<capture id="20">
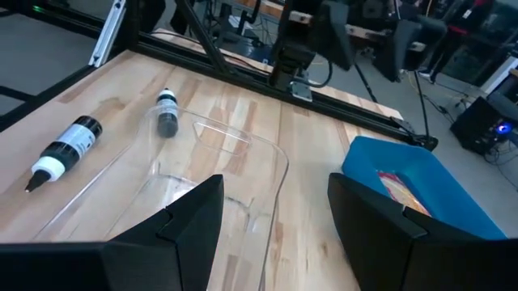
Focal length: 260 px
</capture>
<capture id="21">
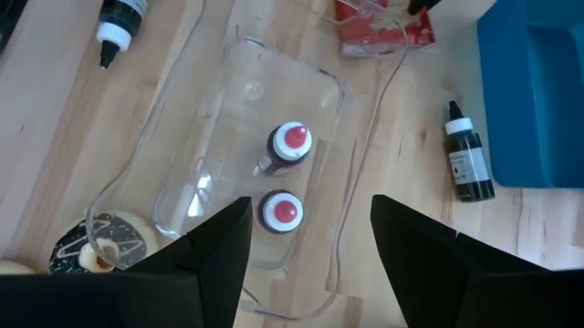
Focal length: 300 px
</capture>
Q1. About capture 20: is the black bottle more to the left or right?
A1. left

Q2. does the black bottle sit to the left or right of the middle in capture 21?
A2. right

